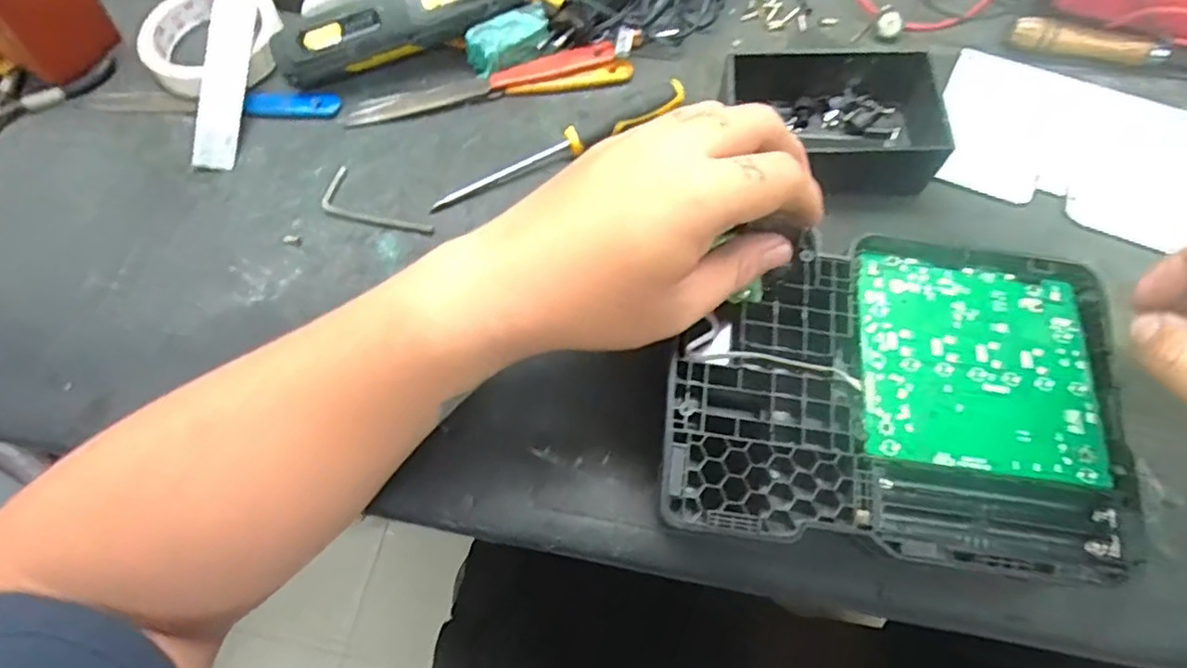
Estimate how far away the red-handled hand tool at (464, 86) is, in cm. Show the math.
Opposite edges: (343, 119), (615, 50)
Real span across the view ≈ 18.7 cm
Apparent span = √((615 - 343)² + (119 - 50)²) = 281 px
Focal length ≈ 600 px
Distance = focal length · real span / apparent span = 600 · 18.7 / 281 = 39.9 cm
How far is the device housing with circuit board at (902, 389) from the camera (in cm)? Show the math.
Opposite edges: (664, 413), (1136, 474)
Real span across the view ≈ 22.6 cm
Apparent span = √((1136 - 664)² + (474 - 413)²) = 476 px
Distance = focal length · real span / apparent span = 600 · 22.6 / 476 = 28.5 cm
